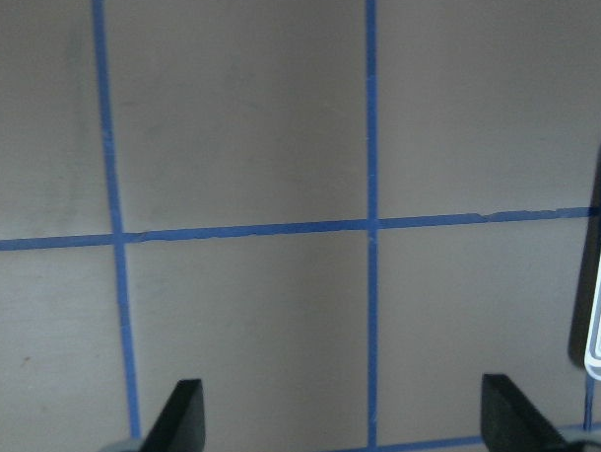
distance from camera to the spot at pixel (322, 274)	44.8 centimetres
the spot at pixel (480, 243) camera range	45.6 centimetres
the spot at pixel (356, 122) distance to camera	42.6 centimetres
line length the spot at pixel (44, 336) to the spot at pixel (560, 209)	51.7 centimetres
